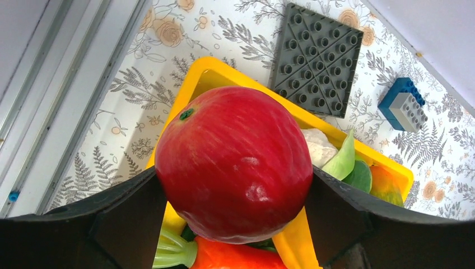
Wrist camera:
Looking at this image, is the glossy red apple near <233, 162> too wide for a gripper whose fingers open to 10 cm? (Y/N)
N
what's the camera-frame offset from the glossy red apple near <233, 162> to the yellow pepper near <292, 240> (left/right, up/down, forward/back)?
right by 4.9 cm, down by 7.9 cm and forward by 10.9 cm
